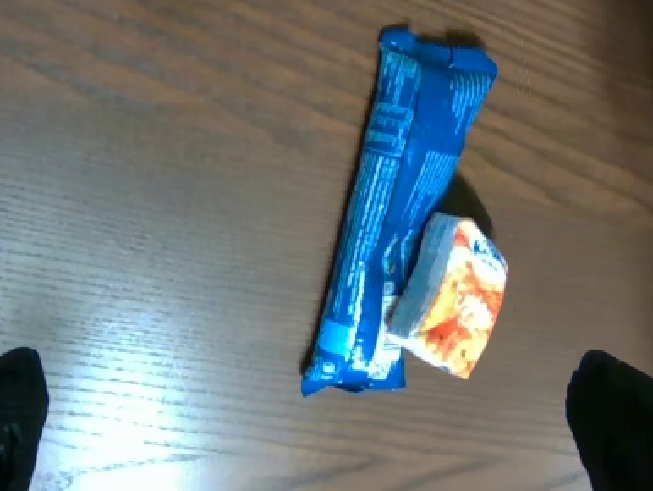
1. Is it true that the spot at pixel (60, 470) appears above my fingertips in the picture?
no
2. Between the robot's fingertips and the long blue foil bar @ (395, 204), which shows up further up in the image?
the long blue foil bar @ (395, 204)
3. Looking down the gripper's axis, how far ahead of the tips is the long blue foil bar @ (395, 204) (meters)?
0.176 meters
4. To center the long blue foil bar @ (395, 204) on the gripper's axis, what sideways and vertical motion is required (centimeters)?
right 4.6 centimeters, down 5.8 centimeters
